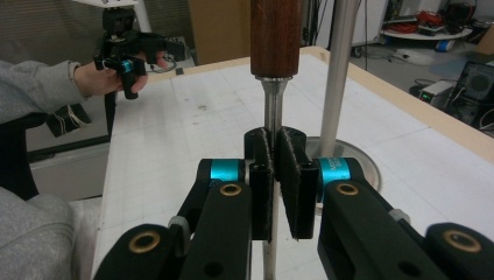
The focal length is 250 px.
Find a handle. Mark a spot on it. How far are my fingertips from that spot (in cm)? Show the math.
Where the fingertips would meet: pixel (266, 154), depth ≈ 11.2 cm
Handle: pixel (276, 14), depth ≈ 8.5 cm
Forward = object depth - fingertip depth = 8.5 - 11.2 = -2.7 cm
Right of the fingertips ≈ 0.1 cm
Down from the fingertips ≈ -4.9 cm
Total distance = sqrt(forward^2 + right^2 + down^2) = sqrt((-2.7)^2 + 0.1^2 + (-4.9)^2) = 5.6 cm
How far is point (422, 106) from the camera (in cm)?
48.9
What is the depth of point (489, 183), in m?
0.309
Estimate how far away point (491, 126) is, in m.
1.377
